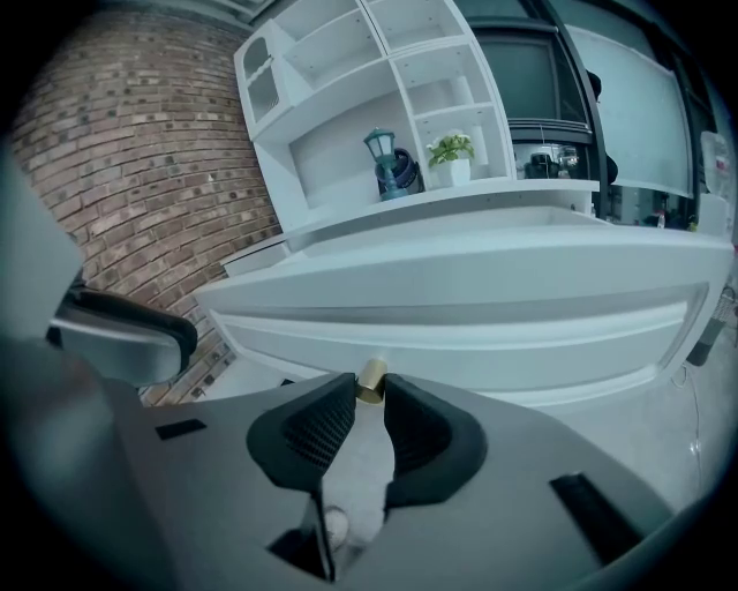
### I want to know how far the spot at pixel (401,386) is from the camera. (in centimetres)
8.6 centimetres.

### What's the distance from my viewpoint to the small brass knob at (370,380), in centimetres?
10.5 centimetres.

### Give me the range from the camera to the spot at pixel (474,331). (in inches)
3.8 inches.

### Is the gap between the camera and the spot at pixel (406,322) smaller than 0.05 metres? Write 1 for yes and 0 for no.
0

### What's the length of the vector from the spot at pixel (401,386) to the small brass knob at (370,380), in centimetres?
2.6 centimetres.

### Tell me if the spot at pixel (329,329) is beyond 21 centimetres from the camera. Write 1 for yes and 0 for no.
0

